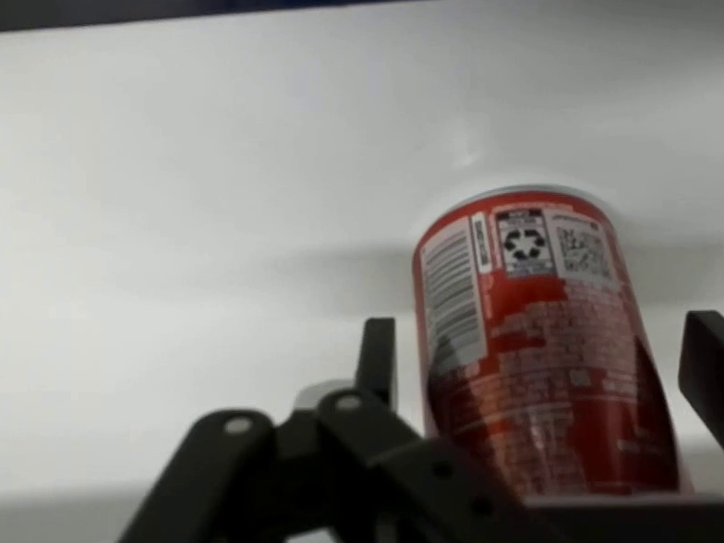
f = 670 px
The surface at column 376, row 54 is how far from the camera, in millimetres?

140 millimetres

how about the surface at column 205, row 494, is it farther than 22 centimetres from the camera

nope

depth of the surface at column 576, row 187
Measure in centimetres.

16.8 centimetres

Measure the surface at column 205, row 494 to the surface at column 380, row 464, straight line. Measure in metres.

0.026 metres

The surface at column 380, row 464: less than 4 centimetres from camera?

nope

